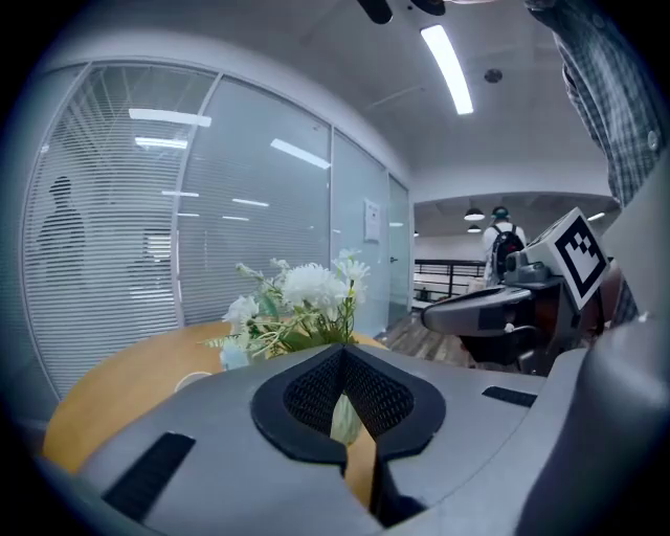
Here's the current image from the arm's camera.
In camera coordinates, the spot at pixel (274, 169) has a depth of 0.94 m.
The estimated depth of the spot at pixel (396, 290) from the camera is 2.34 m.
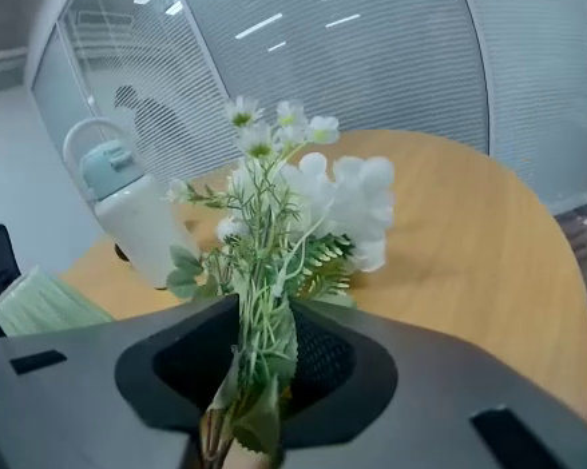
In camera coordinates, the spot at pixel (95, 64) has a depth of 0.60 m.
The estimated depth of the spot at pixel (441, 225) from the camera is 0.18 m.
